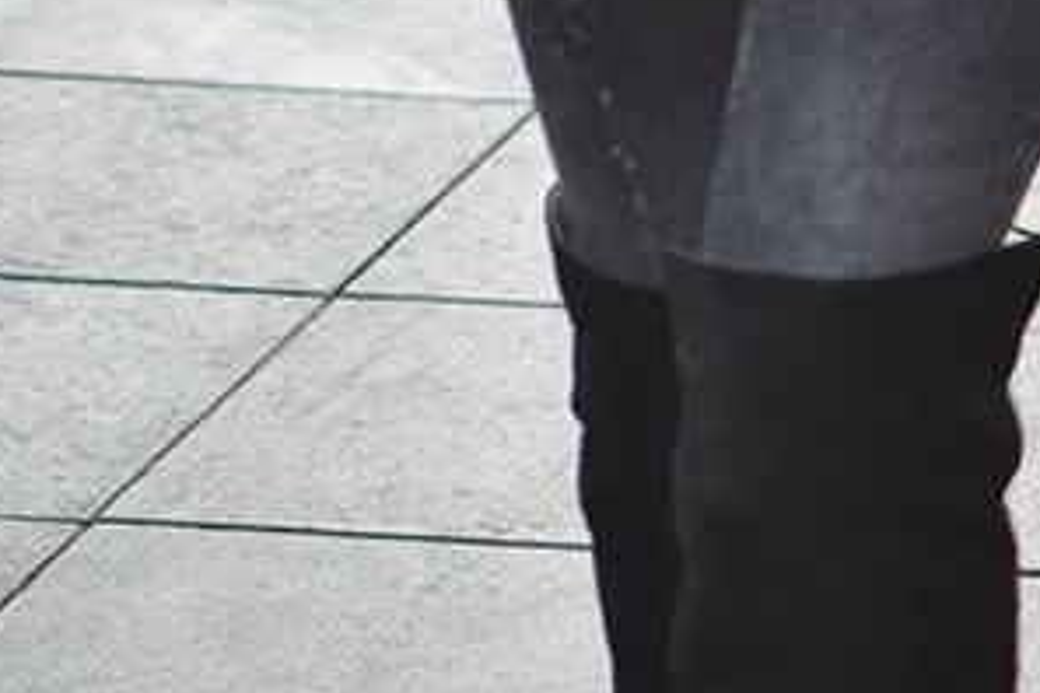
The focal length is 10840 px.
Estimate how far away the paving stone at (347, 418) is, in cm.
729.2
